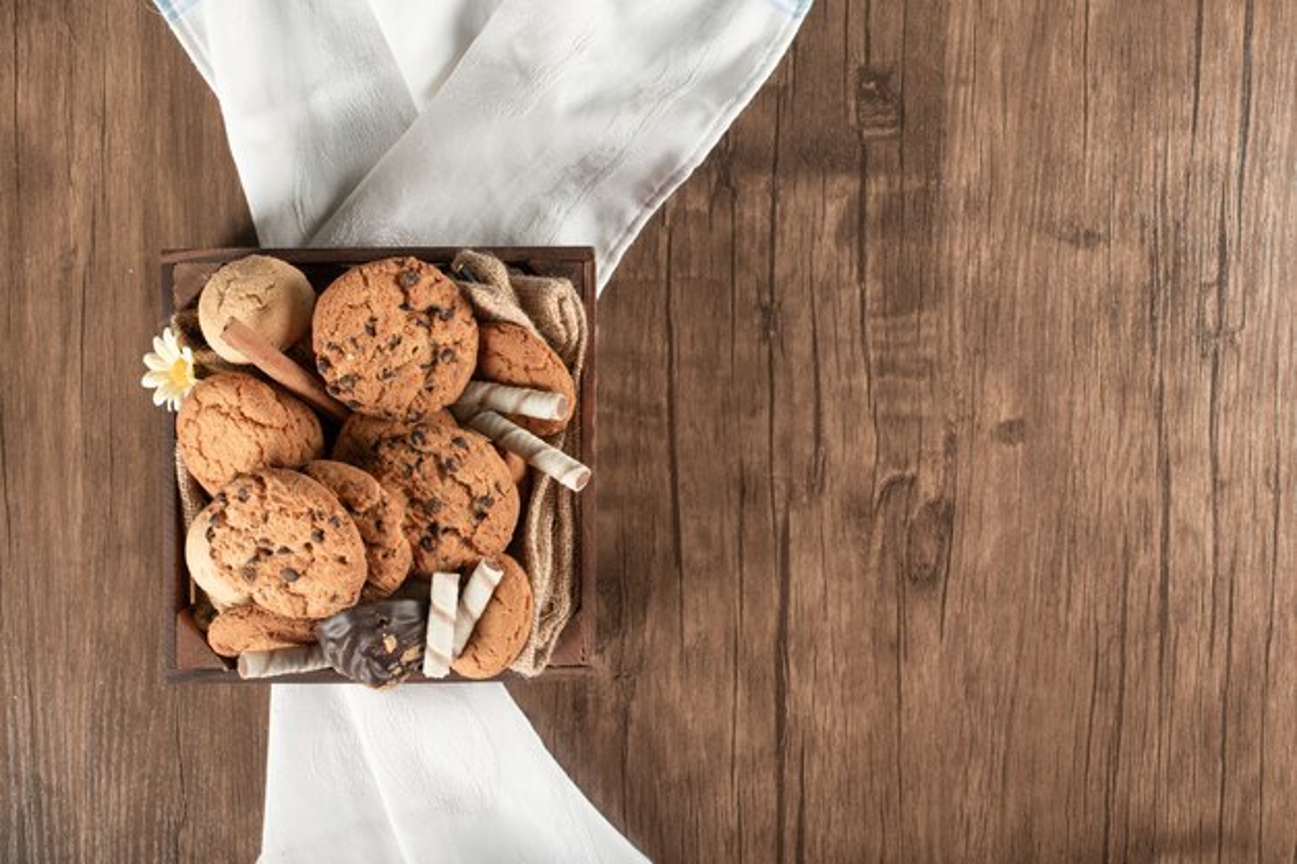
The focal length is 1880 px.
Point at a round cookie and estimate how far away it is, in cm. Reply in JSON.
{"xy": [438, 487], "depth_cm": 71.2}
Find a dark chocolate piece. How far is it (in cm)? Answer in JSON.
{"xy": [376, 641], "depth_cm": 70.3}
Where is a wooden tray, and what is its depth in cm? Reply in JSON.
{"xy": [322, 272], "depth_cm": 77.2}
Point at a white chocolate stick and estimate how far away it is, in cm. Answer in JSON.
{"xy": [527, 446], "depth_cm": 73.8}
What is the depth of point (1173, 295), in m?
0.877
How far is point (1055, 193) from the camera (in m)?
0.874
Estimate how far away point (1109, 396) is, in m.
0.876
